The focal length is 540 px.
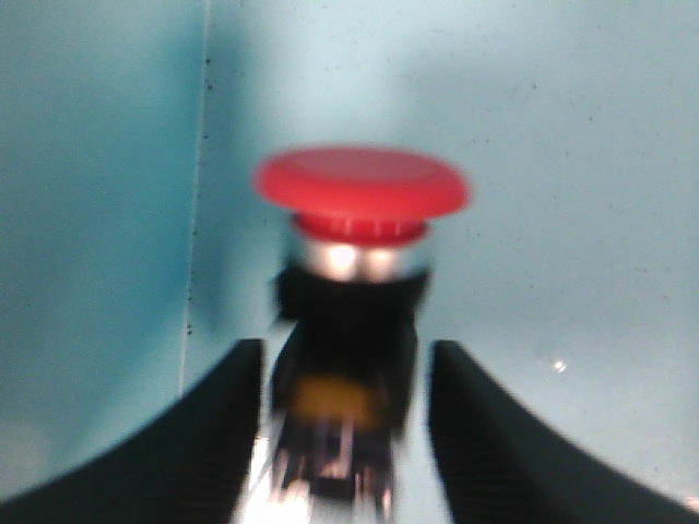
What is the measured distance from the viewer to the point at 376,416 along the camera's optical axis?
0.108 metres

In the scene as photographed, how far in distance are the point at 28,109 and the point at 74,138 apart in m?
0.013

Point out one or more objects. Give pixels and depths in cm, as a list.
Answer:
- red button [360,186]: 14.3 cm

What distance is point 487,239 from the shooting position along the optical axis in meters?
0.172

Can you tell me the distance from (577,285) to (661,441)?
2.22 inches

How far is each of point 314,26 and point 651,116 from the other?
0.353 ft

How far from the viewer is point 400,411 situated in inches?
4.63

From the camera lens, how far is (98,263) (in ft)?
0.391

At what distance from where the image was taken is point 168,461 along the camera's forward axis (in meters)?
0.069

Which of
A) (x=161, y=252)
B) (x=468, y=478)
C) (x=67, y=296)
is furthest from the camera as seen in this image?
(x=161, y=252)

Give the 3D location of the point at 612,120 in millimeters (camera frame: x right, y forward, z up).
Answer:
(82, 167, 40)

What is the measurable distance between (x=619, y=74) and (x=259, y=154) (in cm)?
11.4

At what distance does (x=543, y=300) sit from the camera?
172mm

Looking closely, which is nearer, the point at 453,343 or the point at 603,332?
the point at 453,343

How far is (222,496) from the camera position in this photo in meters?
0.081

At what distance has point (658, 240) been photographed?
0.551 ft

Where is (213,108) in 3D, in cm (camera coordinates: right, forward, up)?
(-4.2, 17.1, 4.5)

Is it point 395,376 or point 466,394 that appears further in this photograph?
point 395,376
